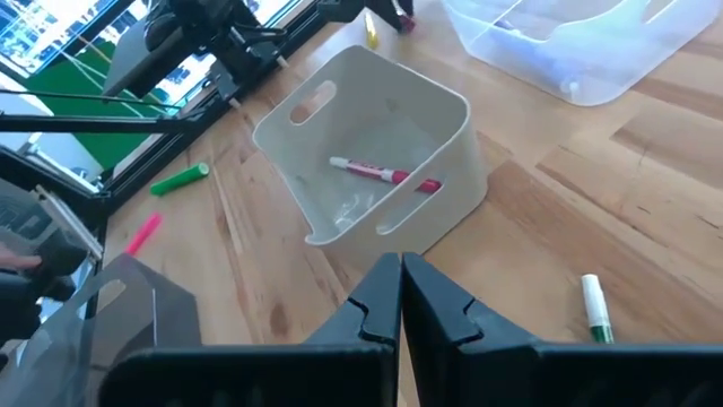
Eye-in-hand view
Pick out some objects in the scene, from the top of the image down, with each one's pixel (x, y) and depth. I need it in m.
clear plastic bin: [583, 53], 0.237 m
beige plastic bin: [380, 111], 0.394 m
green marker: [199, 171], 0.535 m
red marker: [394, 176], 0.329 m
red marker: [150, 225], 0.535 m
white green marker: [599, 320], 0.196 m
clear plastic bin: [66, 362], 0.374 m

